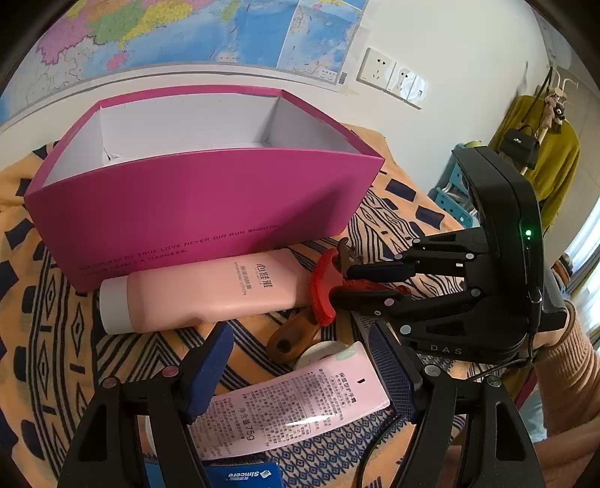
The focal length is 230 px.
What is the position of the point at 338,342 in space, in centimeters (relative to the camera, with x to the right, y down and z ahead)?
(2.8, 5.9, 16.6)

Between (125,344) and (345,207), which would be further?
(345,207)

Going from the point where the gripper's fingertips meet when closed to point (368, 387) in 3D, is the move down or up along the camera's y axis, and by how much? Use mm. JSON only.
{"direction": "down", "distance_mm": 45}

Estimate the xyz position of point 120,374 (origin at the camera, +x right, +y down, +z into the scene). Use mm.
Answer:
(-123, 75, 108)

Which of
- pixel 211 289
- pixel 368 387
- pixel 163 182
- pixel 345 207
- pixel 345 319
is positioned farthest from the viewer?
pixel 345 207

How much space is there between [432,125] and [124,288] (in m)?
0.799

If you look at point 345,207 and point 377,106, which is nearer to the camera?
point 345,207

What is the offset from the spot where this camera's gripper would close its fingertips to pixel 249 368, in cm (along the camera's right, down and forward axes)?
(-3.5, 3.7, 1.4)

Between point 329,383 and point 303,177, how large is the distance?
14.3cm

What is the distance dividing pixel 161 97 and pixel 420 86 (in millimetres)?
581

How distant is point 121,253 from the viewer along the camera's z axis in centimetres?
12.8

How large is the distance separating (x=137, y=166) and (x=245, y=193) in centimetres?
7.6

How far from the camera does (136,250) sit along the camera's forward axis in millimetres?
135

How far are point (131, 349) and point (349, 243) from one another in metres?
0.235

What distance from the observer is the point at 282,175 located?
0.504 ft

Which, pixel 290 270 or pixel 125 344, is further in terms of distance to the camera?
pixel 290 270

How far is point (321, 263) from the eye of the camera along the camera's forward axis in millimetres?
199

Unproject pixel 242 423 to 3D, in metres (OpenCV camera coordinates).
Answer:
(-0.030, 0.081, 0.094)

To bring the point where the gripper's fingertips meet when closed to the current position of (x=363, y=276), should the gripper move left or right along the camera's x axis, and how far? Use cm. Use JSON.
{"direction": "right", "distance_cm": 5.5}

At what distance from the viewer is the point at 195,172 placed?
0.384 feet

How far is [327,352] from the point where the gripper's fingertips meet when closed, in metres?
0.044

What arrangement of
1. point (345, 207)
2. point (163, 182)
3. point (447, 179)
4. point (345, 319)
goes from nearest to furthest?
point (163, 182) < point (345, 319) < point (345, 207) < point (447, 179)

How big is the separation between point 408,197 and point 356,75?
0.281 meters

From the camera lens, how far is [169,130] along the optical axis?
0.258 meters

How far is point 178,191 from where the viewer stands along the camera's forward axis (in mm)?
121

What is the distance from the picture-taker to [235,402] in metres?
0.103

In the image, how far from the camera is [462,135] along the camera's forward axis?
0.618 meters
